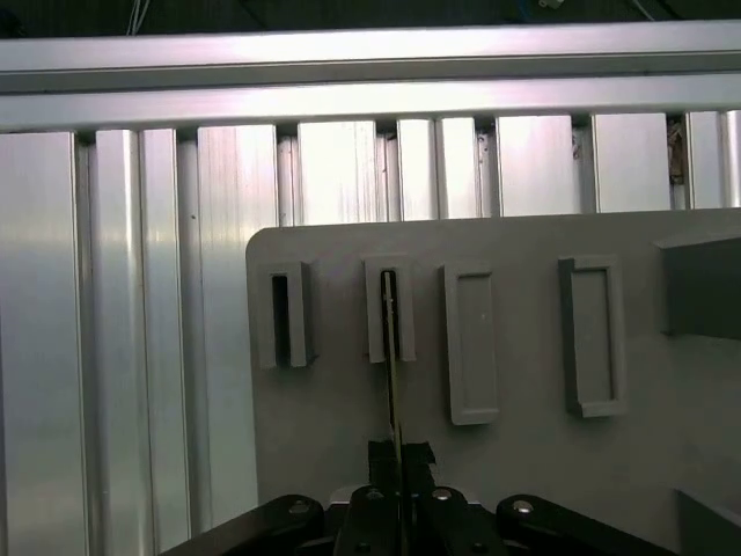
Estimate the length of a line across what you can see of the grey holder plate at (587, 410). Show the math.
Physical size ≈ 10.9 cm
Edges: (493, 219), (493, 505)
Size in pixels = 505 - 219 = 286 px
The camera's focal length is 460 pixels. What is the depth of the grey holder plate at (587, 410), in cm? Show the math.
Depth = focal length × physical size / size in pixels = 460 × 10.9 / 286 = 17.5 cm
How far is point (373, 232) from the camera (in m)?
0.173
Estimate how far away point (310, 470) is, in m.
0.171
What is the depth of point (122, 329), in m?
0.180
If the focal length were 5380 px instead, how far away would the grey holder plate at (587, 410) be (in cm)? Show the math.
Depth = focal length × physical size / size in pixels = 5380 × 10.9 / 286 = 205.0 cm
